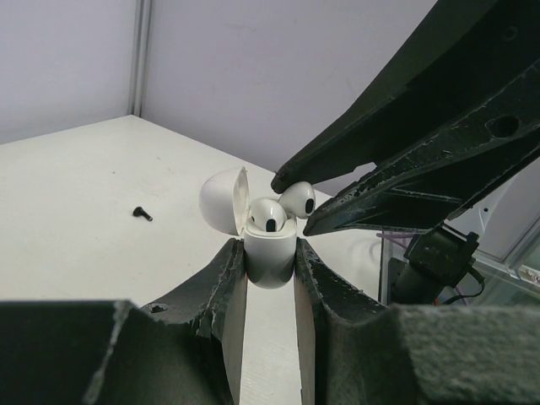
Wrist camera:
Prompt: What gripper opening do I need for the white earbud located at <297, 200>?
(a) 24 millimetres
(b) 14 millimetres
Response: b

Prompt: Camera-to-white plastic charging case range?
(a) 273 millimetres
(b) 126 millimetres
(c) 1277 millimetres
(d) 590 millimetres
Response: b

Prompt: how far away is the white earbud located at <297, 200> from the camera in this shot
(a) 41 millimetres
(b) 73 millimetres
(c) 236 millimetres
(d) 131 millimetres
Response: d

